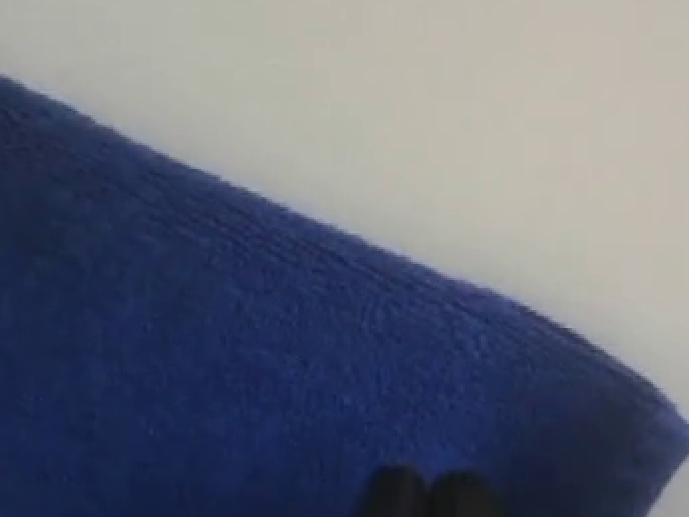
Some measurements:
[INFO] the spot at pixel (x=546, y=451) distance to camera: 13.0 centimeters
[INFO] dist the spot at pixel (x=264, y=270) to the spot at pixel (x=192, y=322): 1.2 centimeters
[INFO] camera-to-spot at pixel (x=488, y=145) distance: 14.9 centimeters
